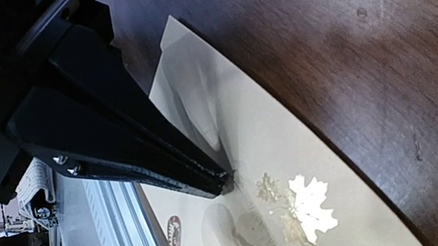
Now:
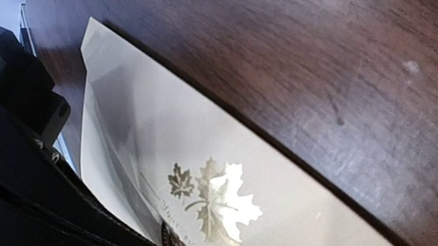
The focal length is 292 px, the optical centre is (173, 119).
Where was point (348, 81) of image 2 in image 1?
[430, 128]
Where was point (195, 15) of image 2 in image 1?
[296, 43]
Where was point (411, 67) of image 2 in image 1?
out of view
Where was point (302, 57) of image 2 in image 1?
[396, 102]
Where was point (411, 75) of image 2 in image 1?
out of view
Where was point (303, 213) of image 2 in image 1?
[378, 228]
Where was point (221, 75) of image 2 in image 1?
[319, 103]
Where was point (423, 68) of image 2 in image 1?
out of view
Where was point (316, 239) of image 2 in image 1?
out of view
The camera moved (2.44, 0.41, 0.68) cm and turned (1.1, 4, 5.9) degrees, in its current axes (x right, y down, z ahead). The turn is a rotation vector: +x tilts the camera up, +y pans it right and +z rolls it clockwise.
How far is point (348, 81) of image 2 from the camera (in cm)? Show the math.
Match in image 1: (430, 128)
Lens distortion: too large to triangulate
Estimated depth: about 4.7 cm
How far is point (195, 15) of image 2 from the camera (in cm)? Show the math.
Match in image 1: (296, 43)
Lens distortion: too large to triangulate
Estimated depth: about 8.2 cm
